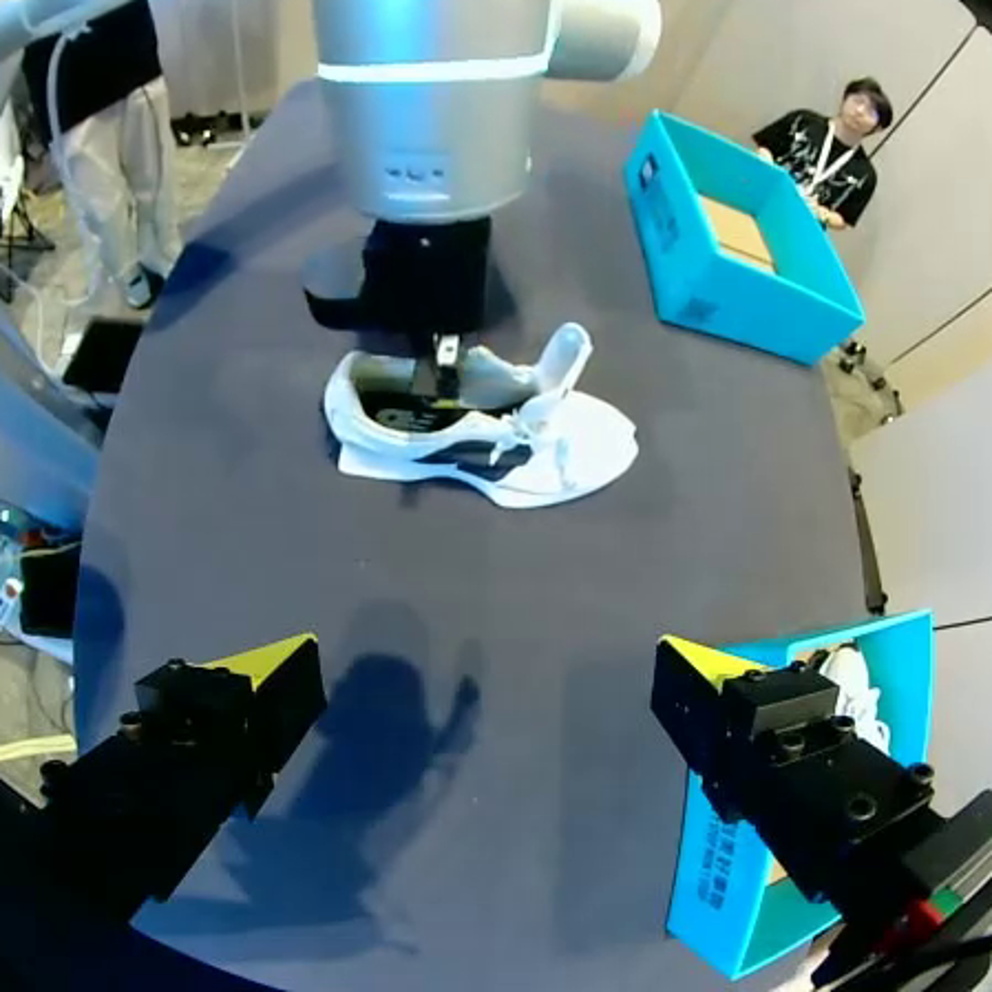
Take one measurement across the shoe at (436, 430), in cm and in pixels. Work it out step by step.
Real size: about 25.2 cm
Opposite edges: (339, 444), (613, 407)
Size in pixels = sqrt((613 - 339)^2 + (444 - 407)^2) = 276 px
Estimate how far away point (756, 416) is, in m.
0.547
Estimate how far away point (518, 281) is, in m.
0.536
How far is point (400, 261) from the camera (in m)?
0.219
